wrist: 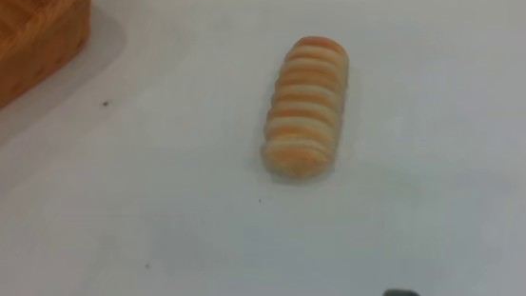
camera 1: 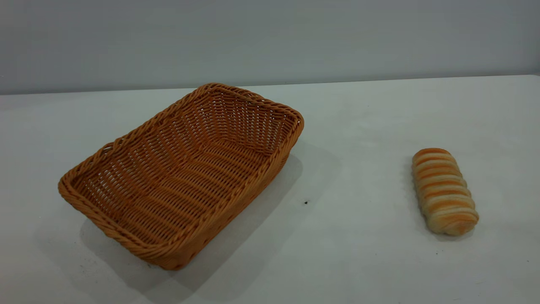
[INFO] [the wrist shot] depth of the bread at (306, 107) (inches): 19.4
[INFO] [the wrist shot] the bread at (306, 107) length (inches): 5.3
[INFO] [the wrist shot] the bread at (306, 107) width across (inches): 2.5
